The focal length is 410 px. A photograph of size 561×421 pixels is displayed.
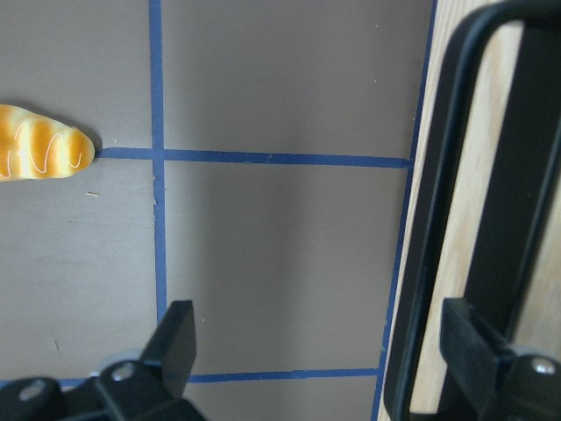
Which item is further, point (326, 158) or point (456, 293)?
point (326, 158)

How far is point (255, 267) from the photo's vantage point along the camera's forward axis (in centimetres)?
40.7

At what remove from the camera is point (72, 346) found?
0.41 meters

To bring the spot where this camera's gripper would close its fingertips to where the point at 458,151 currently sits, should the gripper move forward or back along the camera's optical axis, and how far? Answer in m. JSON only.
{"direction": "back", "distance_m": 0.035}

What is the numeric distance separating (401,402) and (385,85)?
0.29m

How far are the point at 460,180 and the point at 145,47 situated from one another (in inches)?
10.77

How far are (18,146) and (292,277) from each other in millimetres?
263

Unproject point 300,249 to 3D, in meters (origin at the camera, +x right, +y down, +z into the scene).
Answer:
(0.012, 0.040, 0.407)

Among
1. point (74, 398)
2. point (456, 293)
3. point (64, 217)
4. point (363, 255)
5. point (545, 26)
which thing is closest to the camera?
point (74, 398)

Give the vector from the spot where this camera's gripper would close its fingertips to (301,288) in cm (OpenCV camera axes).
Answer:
(0.2, 4.3, 26.0)

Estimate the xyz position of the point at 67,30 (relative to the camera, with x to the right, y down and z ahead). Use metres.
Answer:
(-0.176, -0.143, 0.327)

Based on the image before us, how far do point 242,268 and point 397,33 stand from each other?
0.26 metres

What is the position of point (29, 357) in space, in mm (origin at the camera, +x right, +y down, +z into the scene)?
(-257, 147, 406)

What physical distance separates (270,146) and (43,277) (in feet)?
0.81

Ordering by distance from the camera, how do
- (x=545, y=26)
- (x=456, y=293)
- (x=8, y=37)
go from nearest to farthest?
(x=545, y=26)
(x=456, y=293)
(x=8, y=37)

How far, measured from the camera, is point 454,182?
0.419ft

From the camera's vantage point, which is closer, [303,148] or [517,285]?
[517,285]

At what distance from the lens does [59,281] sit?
1.269 feet

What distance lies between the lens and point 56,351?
0.41m

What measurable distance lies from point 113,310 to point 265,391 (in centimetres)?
18.4

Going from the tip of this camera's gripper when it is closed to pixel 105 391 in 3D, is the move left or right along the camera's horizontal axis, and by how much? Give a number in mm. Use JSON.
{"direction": "left", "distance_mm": 52}

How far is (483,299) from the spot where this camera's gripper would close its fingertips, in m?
0.07

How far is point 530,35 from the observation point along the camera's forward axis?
140 millimetres

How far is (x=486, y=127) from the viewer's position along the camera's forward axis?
0.18m

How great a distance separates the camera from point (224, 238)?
15.53 inches

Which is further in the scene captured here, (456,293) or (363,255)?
(363,255)

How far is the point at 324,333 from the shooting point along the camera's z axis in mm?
438
